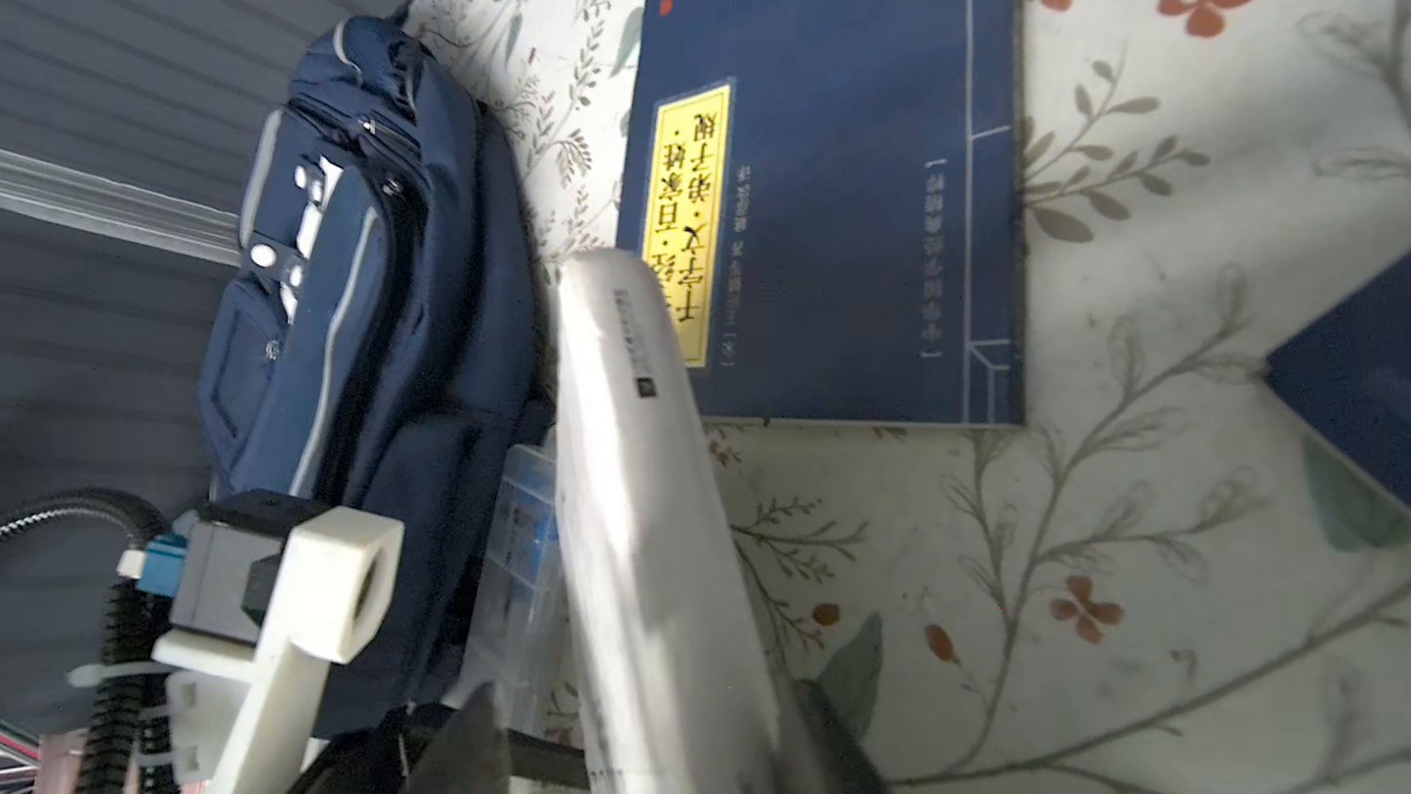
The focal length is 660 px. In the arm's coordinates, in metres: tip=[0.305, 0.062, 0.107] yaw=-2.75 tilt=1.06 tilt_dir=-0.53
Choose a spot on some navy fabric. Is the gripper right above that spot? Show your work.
Navy fabric: at (383, 401)
Spot straight below the gripper: (640, 721)
Offset right in the image ≈ -0.200 m
Offset up in the image ≈ 0.082 m
Image right, in the arm's axes = (cos(yaw), sin(yaw)) = (cos(-2.75), sin(-2.75)) = (-0.924, -0.382)
Image up, in the arm's axes = (-sin(yaw), cos(yaw)) = (0.382, -0.924)
Move = offset right × image right + offset up × image up = -0.200 × (-0.924, -0.382) + 0.082 × (0.382, -0.924) = (0.216, 0.001) m
Goal = tip + move = (0.305, 0.062) + (0.216, 0.001) = (0.521, 0.063) m
Length of the move = √(0.216² + 0.001²) = 0.216 m
Lined up (within 0.02 m)? 0.216 ≥ 0.02, so no
